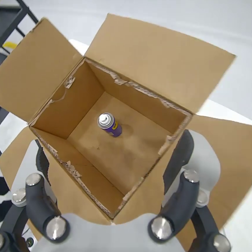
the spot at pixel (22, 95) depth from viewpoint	313 mm
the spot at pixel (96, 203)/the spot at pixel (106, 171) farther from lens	the spot at pixel (106, 171)
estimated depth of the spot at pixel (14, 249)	59 mm
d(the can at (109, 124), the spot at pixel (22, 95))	219 mm
